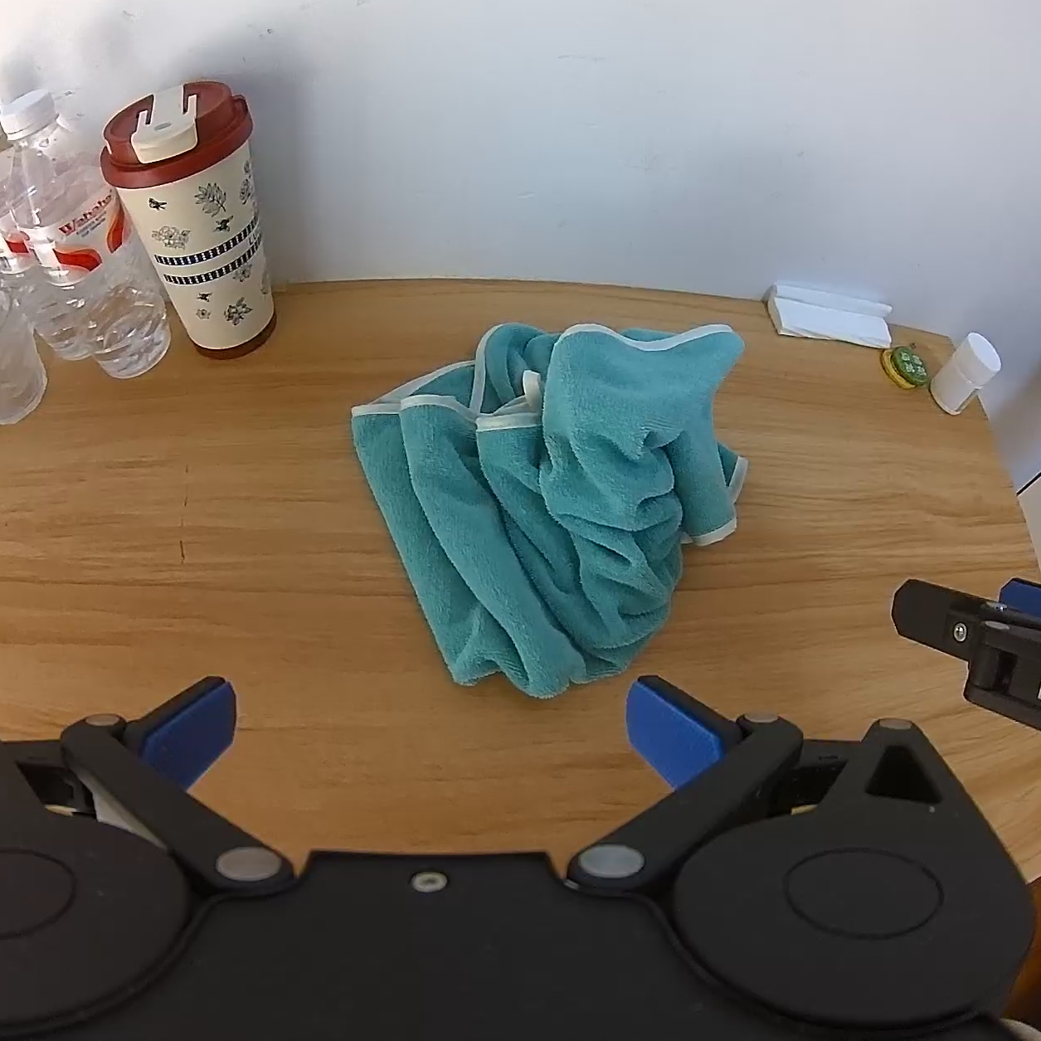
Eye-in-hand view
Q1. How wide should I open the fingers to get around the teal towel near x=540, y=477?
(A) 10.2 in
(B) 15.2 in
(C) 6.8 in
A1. (C) 6.8 in

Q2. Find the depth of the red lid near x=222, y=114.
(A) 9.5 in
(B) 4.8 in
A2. (A) 9.5 in

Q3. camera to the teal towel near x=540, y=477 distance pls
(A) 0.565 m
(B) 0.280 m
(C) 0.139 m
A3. (B) 0.280 m

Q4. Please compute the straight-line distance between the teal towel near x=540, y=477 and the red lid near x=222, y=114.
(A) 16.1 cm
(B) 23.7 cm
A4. (B) 23.7 cm

